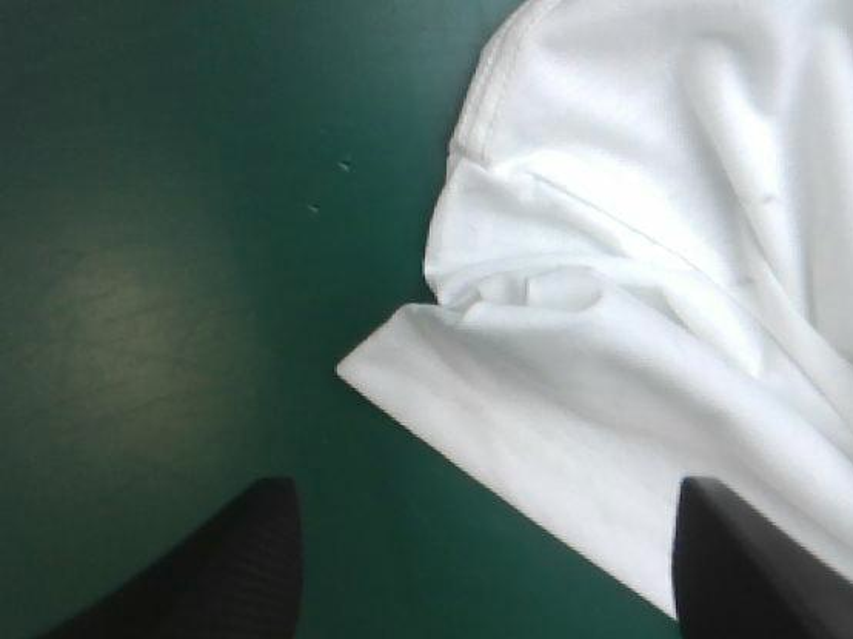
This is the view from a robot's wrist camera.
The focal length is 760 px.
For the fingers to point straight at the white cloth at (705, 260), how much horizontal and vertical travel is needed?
In the plane at right angles to the fingers, the tool must move to align with the white cloth by 2.3 in right and 0.6 in up.
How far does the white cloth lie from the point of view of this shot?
The distance between the lens and the white cloth is 8.2 in.
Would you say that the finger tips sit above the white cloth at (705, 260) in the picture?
No.
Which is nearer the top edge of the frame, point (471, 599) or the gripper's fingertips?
The gripper's fingertips are closer to the top edge than point (471, 599).
